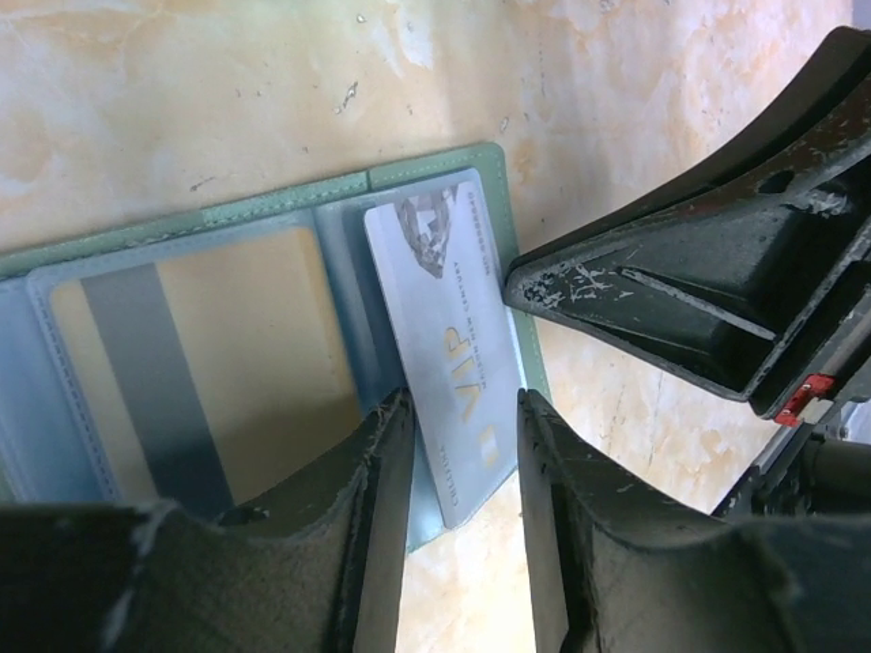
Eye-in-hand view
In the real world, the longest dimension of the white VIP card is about 9.2 cm.
